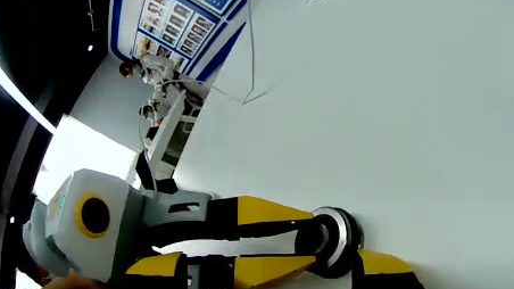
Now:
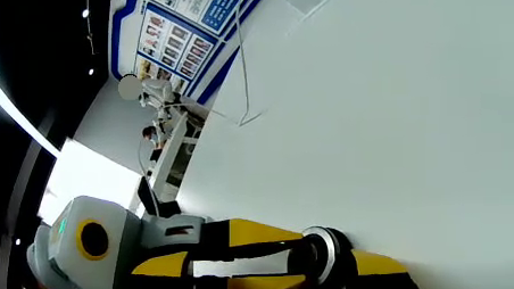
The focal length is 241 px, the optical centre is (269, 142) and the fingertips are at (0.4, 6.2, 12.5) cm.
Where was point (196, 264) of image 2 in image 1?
[200, 244]
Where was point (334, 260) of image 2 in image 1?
[345, 242]
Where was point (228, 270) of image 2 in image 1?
[234, 249]
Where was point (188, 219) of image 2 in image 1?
[193, 195]
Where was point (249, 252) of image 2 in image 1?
[257, 231]
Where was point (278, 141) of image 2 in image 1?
[284, 120]
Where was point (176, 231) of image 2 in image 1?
[181, 208]
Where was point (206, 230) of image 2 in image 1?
[212, 207]
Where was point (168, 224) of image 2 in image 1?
[173, 201]
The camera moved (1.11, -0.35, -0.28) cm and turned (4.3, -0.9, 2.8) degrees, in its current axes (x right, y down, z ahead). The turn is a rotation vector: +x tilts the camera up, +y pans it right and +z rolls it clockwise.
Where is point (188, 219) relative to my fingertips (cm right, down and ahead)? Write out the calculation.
In image 1: (193, 195)
Lens distortion: too large to triangulate
Depth ≈ 16.5 cm
Right of the camera ≈ -6.0 cm
Down from the camera ≈ 5.7 cm
From the fingertips = (right, down, depth) − fingertips = (-6.0, 5.7, 16.5) − (0.4, 6.2, 12.5) = (-6.4, -0.5, 4.0) cm
Between the fingers? no
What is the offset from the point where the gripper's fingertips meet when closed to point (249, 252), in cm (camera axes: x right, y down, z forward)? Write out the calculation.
In image 1: (257, 231)
Lens distortion: too large to triangulate
Depth ≈ 14.1 cm
Right of the camera ≈ -1.3 cm
Down from the camera ≈ 6.9 cm
From the fingertips = (right, down, depth) − fingertips = (-1.3, 6.9, 14.1) − (0.4, 6.2, 12.5) = (-1.7, 0.7, 1.6) cm
Between the fingers? no
